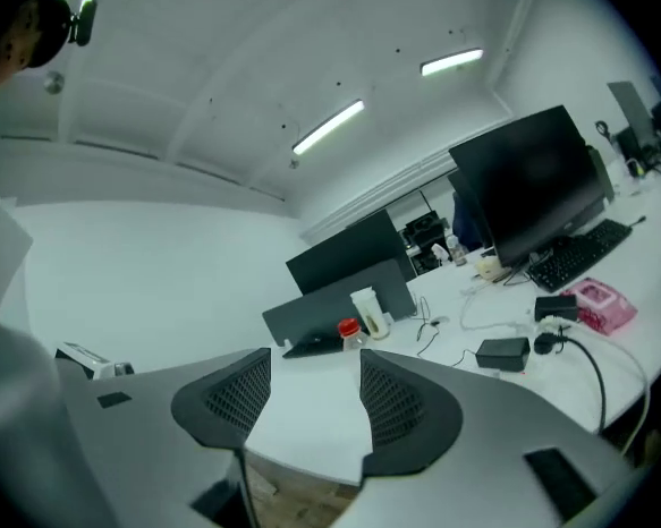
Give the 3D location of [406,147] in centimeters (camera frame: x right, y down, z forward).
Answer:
(141.0, -210.9, 266.8)

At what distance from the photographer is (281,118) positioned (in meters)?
2.04

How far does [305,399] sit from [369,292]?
1.318 ft

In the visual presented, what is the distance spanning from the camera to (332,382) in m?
0.46

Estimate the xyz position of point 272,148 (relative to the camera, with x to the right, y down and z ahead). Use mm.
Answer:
(-968, -1995, 2530)

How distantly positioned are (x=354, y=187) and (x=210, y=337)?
3.30m

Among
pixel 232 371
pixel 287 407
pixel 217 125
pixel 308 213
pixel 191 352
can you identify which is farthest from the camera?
pixel 308 213

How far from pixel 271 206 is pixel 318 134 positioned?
1.63 metres

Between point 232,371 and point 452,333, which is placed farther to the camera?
point 452,333

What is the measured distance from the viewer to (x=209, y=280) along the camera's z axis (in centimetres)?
157.1

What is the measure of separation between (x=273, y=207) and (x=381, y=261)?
2.95 m

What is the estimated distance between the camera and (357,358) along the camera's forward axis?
23.4 centimetres

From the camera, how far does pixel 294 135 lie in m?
2.38

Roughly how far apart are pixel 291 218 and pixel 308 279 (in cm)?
290.8

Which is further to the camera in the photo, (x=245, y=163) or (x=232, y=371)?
(x=245, y=163)

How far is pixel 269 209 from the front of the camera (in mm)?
3049

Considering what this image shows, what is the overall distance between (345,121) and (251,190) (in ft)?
6.89

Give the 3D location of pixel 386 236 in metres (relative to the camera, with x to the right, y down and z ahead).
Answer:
(0.255, -0.127, 0.766)

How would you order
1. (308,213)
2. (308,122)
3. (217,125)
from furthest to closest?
(308,213)
(308,122)
(217,125)

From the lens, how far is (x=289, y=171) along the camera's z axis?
321.4cm

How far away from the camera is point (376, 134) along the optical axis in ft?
9.19

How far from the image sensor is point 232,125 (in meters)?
1.78
